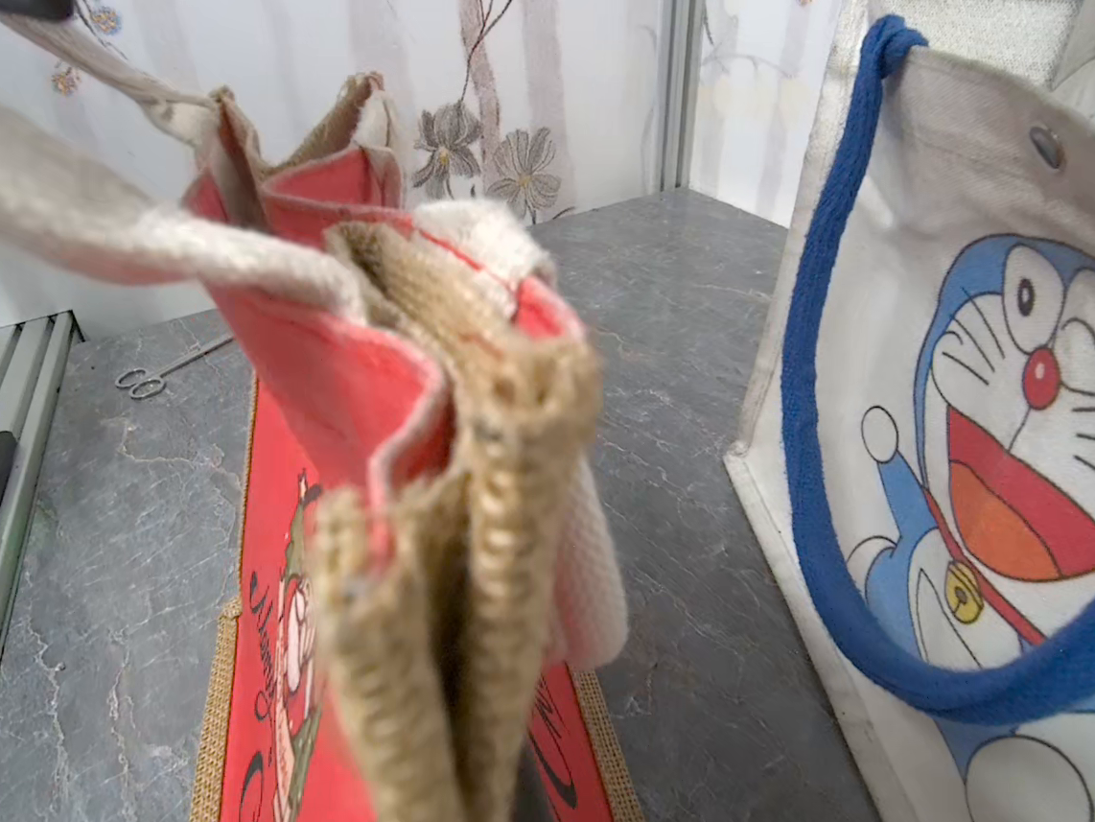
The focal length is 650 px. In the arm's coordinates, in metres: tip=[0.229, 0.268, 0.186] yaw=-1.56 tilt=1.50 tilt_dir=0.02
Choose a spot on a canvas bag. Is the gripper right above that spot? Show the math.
Canvas bag: pixel (1084, 662)
Where the gripper would land: (459, 757)
Gap right in the picture ≈ 0.127 m
Gap up in the picture ≈ 0.034 m
Picture right, in the arm's axes = (cos(yaw), sin(yaw)) = (cos(-1.56), sin(-1.56)) = (0.011, -1.000)
Picture up, in the arm's axes = (-sin(yaw), cos(yaw)) = (1.000, 0.011)
Move = gap right · picture right + gap up · picture up = 0.127 · (0.011, -1.000) + 0.034 · (1.000, 0.011) = (0.035, -0.127) m
Goal = tip + move = (0.229, 0.268) + (0.035, -0.127) = (0.264, 0.141) m
Distance to move = √(0.035² + (-0.127)²) = 0.132 m
Lined up (within 0.02 m)? 0.132 ≥ 0.02, so no
